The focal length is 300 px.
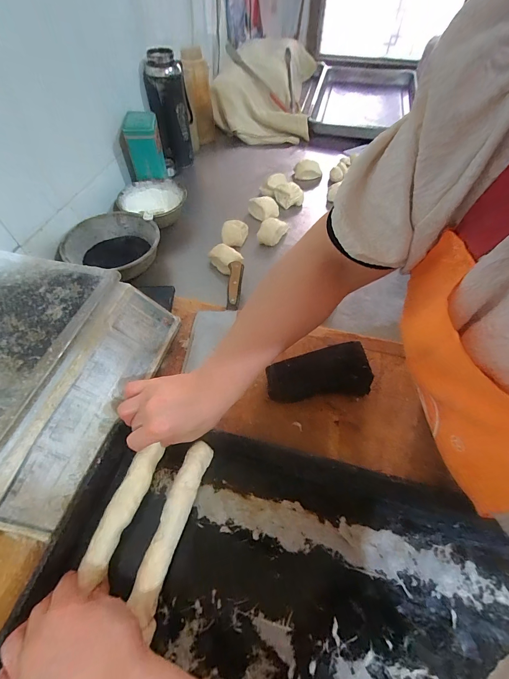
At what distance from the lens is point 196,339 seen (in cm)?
53.4

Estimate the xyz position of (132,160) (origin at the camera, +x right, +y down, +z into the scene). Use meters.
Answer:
(-0.304, -0.449, 0.749)

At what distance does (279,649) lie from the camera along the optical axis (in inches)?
12.17

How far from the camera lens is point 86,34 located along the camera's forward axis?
2.992 ft

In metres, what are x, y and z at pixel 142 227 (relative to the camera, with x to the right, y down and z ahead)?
(-0.264, -0.263, 0.706)

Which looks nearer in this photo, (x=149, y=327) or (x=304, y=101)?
(x=149, y=327)

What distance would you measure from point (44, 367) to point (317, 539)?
0.396 meters

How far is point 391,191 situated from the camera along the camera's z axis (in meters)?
0.258

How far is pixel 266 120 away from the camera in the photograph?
96.0 cm

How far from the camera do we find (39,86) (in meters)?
1.124

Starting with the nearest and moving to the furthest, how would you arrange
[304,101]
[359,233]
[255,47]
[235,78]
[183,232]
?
[359,233] < [183,232] < [235,78] < [255,47] < [304,101]

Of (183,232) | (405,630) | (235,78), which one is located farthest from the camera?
(235,78)

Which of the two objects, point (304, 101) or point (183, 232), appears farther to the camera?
point (304, 101)

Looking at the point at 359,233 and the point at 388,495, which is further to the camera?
the point at 388,495

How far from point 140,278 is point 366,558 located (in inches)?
23.98

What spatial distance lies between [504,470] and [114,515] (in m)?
0.400

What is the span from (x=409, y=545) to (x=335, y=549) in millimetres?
89

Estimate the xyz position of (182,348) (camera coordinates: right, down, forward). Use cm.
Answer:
(-12.8, 1.7, 53.0)

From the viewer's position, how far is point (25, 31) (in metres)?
0.837

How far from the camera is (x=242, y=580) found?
0.418 m

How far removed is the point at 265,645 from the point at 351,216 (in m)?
0.442

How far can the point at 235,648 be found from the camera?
311mm

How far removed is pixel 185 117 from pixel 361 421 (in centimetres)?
89.4
